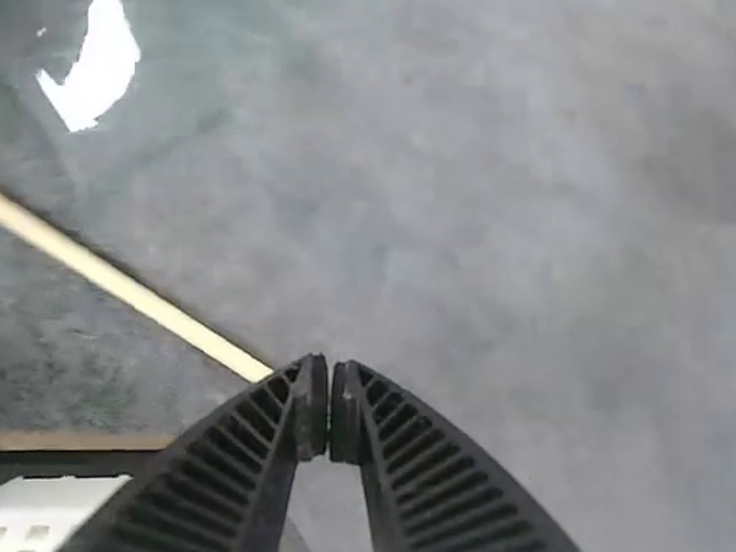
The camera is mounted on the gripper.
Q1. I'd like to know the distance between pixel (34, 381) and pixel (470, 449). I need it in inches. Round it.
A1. About 5 inches

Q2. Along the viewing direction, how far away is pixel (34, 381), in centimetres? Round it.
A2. About 18 centimetres

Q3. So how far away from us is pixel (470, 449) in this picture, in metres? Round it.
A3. About 0.10 metres

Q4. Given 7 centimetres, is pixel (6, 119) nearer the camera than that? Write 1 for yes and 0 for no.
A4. 0

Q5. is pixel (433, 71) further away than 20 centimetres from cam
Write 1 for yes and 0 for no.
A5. 0

